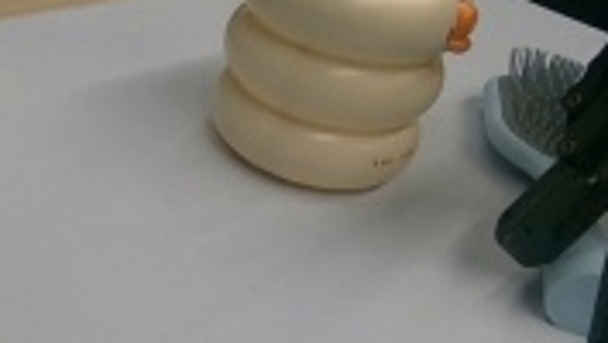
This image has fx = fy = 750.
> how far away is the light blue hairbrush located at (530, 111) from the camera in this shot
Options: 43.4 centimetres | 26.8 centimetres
43.4 centimetres
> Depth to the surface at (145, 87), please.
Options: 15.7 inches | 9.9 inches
15.7 inches
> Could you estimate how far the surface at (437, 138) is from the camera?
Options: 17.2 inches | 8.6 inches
17.2 inches
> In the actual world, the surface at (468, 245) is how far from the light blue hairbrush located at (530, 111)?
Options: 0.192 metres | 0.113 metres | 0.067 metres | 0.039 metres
0.113 metres
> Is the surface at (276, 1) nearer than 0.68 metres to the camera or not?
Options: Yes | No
Yes
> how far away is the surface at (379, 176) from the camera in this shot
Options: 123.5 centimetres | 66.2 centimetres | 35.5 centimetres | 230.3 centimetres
35.5 centimetres
